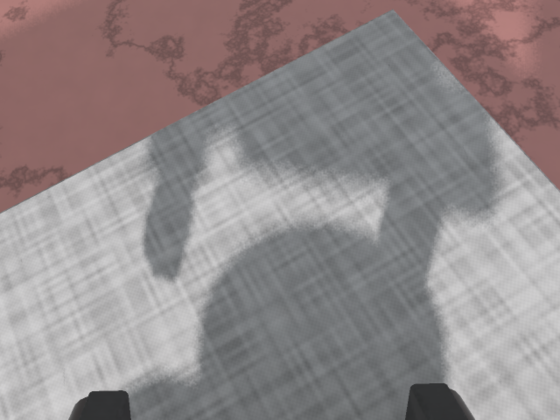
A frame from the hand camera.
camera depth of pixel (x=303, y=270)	7.2in.
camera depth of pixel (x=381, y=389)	6.5in.
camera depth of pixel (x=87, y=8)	42.4in.
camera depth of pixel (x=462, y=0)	40.5in.
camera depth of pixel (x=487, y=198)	7.5in.
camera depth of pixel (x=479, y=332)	6.7in.
